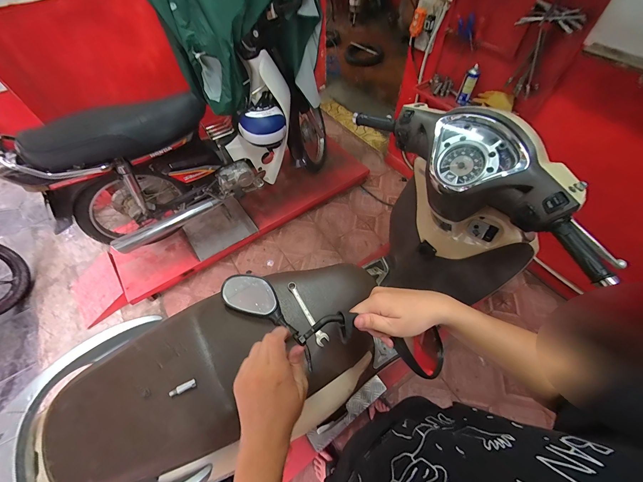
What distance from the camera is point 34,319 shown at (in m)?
1.70

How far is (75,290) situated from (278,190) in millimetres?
1376

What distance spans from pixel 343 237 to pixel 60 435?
1.57 metres

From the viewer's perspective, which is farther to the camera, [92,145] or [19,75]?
[19,75]

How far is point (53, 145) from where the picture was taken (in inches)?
41.01

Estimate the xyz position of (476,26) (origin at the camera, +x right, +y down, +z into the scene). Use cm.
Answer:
(71.5, -99.4, 127.3)

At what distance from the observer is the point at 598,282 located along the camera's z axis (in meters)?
0.46

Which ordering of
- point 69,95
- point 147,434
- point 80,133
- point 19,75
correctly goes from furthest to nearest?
1. point 69,95
2. point 19,75
3. point 80,133
4. point 147,434

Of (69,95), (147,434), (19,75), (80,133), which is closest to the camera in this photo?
(147,434)

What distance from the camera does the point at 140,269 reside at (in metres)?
1.63

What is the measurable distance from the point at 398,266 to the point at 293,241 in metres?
0.85

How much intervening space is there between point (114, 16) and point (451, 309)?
2.36 meters

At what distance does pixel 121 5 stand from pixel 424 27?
1725mm

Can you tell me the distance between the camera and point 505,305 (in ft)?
5.06

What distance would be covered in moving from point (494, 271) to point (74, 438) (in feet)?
3.40

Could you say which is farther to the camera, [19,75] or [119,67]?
[119,67]

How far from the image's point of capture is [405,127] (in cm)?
66.5

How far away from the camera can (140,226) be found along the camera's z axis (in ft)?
4.95

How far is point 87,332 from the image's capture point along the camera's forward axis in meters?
1.57

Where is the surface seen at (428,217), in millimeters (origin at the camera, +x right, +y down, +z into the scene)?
(326, -71, 834)

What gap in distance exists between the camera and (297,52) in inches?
49.83

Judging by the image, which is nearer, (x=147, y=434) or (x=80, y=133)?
(x=147, y=434)

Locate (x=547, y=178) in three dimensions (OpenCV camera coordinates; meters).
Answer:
(0.420, -0.117, 0.510)
